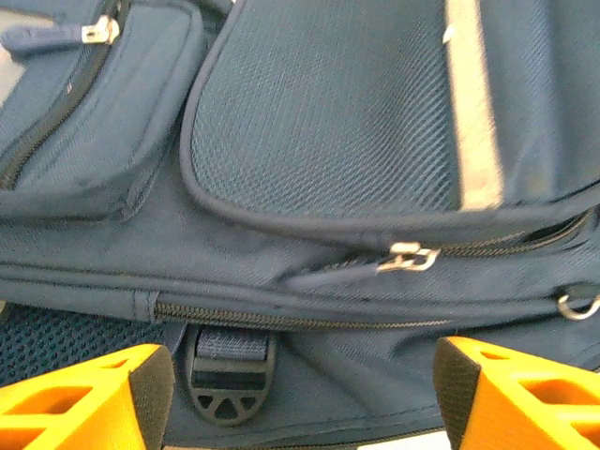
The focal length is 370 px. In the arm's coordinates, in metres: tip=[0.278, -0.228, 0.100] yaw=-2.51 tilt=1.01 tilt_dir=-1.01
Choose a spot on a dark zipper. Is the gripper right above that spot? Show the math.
Dark zipper: at (30, 141)
Going straight down, the gripper lands at: (284, 381)
Gap right in the picture ≈ -0.092 m
Gap up in the picture ≈ 0.067 m
Picture right, in the arm's axes = (cos(yaw), sin(yaw)) = (cos(-2.51), sin(-2.51)) = (-0.807, -0.590)
Picture up, in the arm's axes = (-sin(yaw), cos(yaw)) = (0.590, -0.807)
Move = gap right * picture right + gap up * picture up = -0.092 * (-0.807, -0.590) + 0.067 * (0.590, -0.807) = (0.114, 0.000) m
Goal = tip + move = (0.278, -0.228) + (0.114, 0.000) = (0.392, -0.228) m
Distance to move = sqrt(0.114^2 + 0.000^2) = 0.114 m
Lined up (within 0.02 m)? 0.114 >= 0.02, so no
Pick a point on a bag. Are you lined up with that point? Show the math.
Bag: at (315, 163)
Going straight down, the gripper lands at: (284, 381)
Gap right in the picture ≈ 0.005 m
Gap up in the picture ≈ 0.059 m
Picture right, in the arm's axes = (cos(yaw), sin(yaw)) = (cos(-2.51), sin(-2.51)) = (-0.807, -0.590)
Picture up, in the arm's axes = (-sin(yaw), cos(yaw)) = (0.590, -0.807)
Move = gap right * picture right + gap up * picture up = 0.005 * (-0.807, -0.590) + 0.059 * (0.590, -0.807) = (0.031, -0.051) m
Goal = tip + move = (0.278, -0.228) + (0.031, -0.051) = (0.309, -0.279) m
Distance to move = sqrt(0.031^2 + (-0.051)^2) = 0.060 m
Lined up (within 0.02 m)? 0.060 >= 0.02, so no
